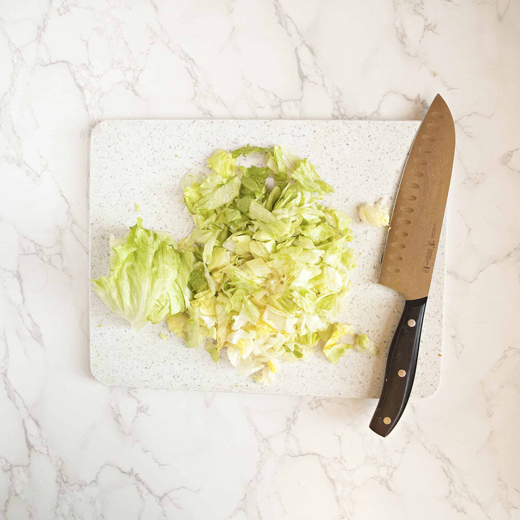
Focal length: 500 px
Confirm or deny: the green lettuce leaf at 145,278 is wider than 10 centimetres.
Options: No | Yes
No
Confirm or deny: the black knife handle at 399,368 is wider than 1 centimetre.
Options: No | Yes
Yes
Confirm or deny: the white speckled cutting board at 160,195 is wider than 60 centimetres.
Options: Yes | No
No
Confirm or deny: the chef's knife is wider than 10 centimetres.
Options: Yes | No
No
